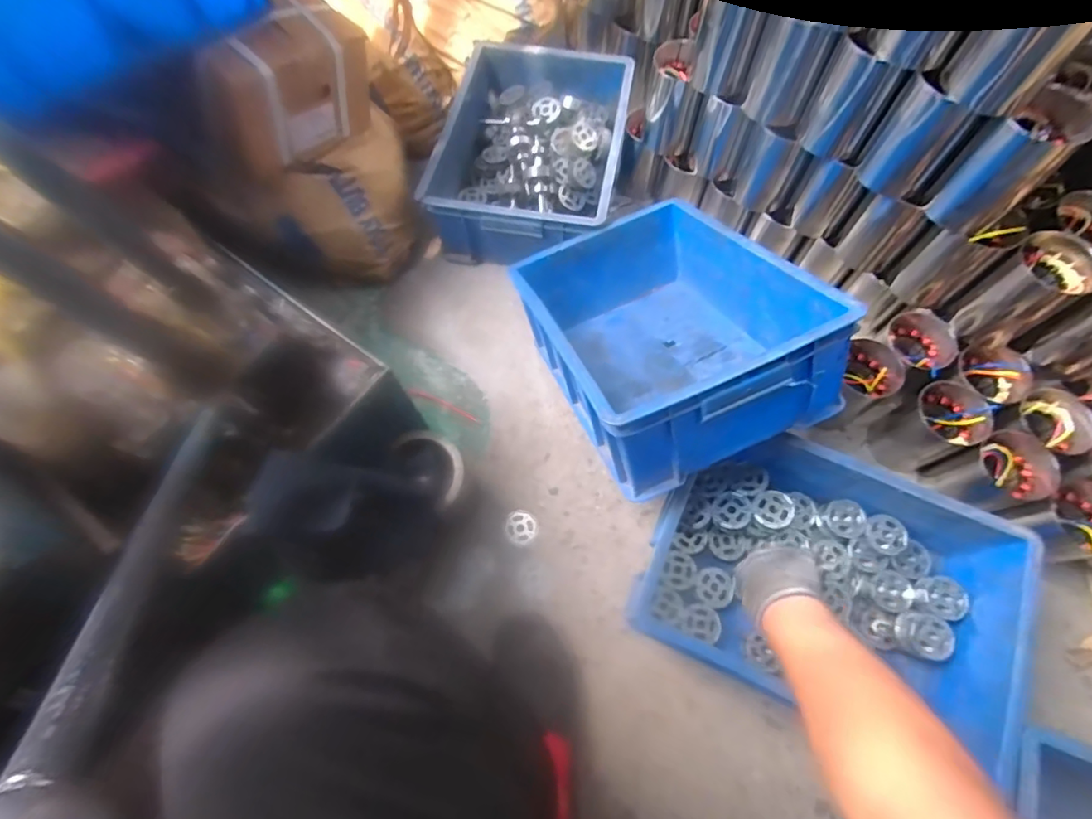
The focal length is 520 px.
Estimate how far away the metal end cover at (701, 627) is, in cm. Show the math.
Edges: (682, 615), (721, 631)
Physical size ≈ 5.6 cm
Size in pixels = √((721 − 682)² + (631 − 615)²) = 42 px
Distance = focal length × physical size ÷ size in pixels = 520 × 5.6 ÷ 42 = 69.3 cm
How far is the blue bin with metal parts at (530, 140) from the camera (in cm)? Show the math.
Edges: (510, 44), (510, 264)
Physical size ≈ 38.2 cm
Size in pixels = 264 − 44 = 220 px
Distance = focal length × physical size ÷ size in pixels = 520 × 38.2 ÷ 220 = 90.3 cm
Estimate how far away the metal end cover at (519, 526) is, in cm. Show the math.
Edges: (521, 509), (521, 546)
Physical size ≈ 5.3 cm
Size in pixels = 546 − 509 = 37 px
Distance = focal length × physical size ÷ size in pixels = 520 × 5.3 ÷ 37 = 74.5 cm
